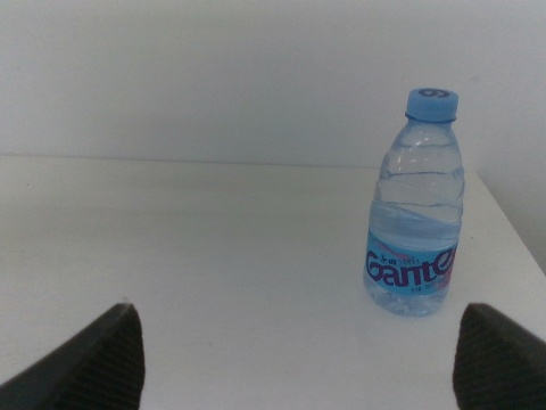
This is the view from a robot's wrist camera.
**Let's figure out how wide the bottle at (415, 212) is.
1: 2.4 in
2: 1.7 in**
1

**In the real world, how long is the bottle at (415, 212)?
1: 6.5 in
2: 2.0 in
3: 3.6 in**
1

